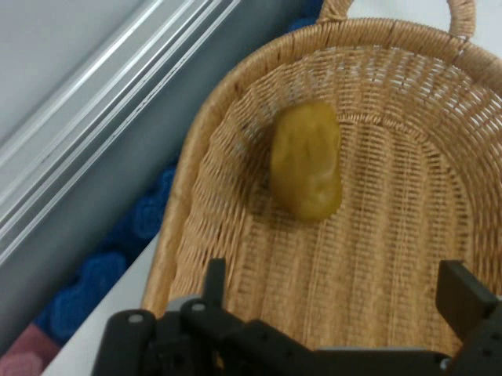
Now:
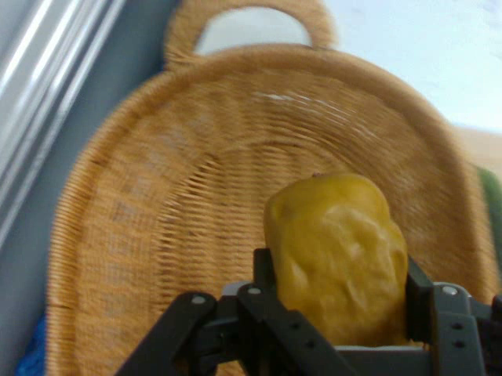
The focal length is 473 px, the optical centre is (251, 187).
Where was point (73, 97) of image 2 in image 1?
[187, 59]
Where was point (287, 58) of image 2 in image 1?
[426, 41]
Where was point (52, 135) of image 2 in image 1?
[160, 85]
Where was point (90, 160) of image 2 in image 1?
[229, 83]
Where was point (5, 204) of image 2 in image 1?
[104, 130]
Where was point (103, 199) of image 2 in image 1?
[224, 124]
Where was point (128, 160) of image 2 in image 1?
[253, 98]
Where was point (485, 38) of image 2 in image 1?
out of view
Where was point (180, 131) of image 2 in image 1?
[302, 88]
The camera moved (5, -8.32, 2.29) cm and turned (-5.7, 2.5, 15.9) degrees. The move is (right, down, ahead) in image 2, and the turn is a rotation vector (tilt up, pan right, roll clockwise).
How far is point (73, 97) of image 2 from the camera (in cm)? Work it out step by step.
In image 1: (187, 59)
Lens distortion: small
With the camera's turn undone = (187, 59) rotated by (5.7, -2.5, -15.9) degrees = (123, 33)
Disparity in y = 33 − 97 = -64 px
Pixels from centre = 33 − 187 = -154 px
Depth = (focal length × move down − pixels from centre × move ahead) / disparity = (473 × (-8.32) − (-154) × 2.29) / (-64) = (-3935.36 − (-352.66)) / (-64) = -3582.7 / (-64) = 56.0 cm
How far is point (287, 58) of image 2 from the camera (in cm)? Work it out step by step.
In image 1: (426, 41)
Lens distortion: small
With the camera's turn undone = (426, 41) rotated by (5.7, -2.5, -15.9) degrees = (356, -51)
Disparity in y = -51 − 58 = -109 px
Pixels from centre = -51 − 187 = -238 px
Depth = (focal length × move down − pixels from centre × move ahead) / disparity = (473 × (-8.32) − (-238) × 2.29) / (-109) = (-3935.36 − (-545.02)) / (-109) = -3390.34 / (-109) = 31.1 cm
